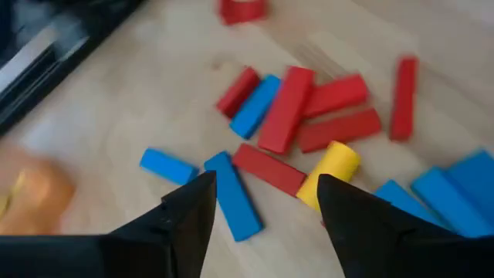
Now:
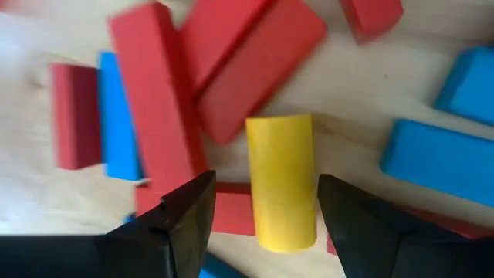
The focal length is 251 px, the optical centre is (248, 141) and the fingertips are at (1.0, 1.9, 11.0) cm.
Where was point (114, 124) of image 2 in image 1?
[253, 107]
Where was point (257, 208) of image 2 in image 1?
[308, 181]
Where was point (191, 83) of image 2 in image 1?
[304, 111]
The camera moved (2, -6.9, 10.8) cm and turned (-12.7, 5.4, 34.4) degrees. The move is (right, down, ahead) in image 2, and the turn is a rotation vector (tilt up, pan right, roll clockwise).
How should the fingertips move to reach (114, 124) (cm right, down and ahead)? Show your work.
Same point in image 1: (253, 107)
Lens distortion: small
Corrected for the turn = (253, 107) rotated by (12.7, -5.4, -34.4) degrees = (192, 61)
Shift in x = 192 - 114 = 78 px
Pixels from centre = 192 - 248 = -56 px
Depth = (focal length × move right - pixels from centre × move ahead) / shift = (251 × 2 - (-56) × 10.8) / 78 = (502 - (-604.8)) / 78 = 1106.8 / 78 = 14.2 cm
Right of the camera = (x - centre x) × depth / focal length = (114 - 248) × 14.2 / 251 = -7.6 cm
Down from the camera = (y - centre y) × depth / focal length = (124 - 141) × 14.2 / 251 = -1.0 cm
From the fingertips = (right, down, depth) - fingertips = (-7.6, -1.0, 14.2) - (1.0, 1.9, 11.0) = (-8.6, -2.9, 3.2) cm
Is that point where the fingertips would close? no
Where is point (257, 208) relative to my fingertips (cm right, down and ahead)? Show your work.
Same point in image 1: (308, 181)
Lens distortion: small
Corrected for the turn = (308, 181) rotated by (12.7, -5.4, -34.4) degrees = (281, 95)
Shift in y = 95 - 208 = -113 px
Pixels from centre = 95 - 141 = -46 px
Depth = (focal length × move down - pixels from centre × move ahead) / shift = (251 × (-6.9) - (-46) × 10.8) / (-113) = (-1731.9 - (-496.8)) / (-113) = -1235.1 / (-113) = 10.9 cm
Right of the camera = (x - centre x) × depth / focal length = (257 - 248) × 10.9 / 251 = 0.4 cm
Down from the camera = (y - centre y) × depth / focal length = (208 - 141) × 10.9 / 251 = 2.9 cm
From the fingertips = (right, down, depth) - fingertips = (0.4, 2.9, 10.9) - (1.0, 1.9, 11.0) = (-0.6, 1.0, -0.1) cm
Is that point where the fingertips would close? yes
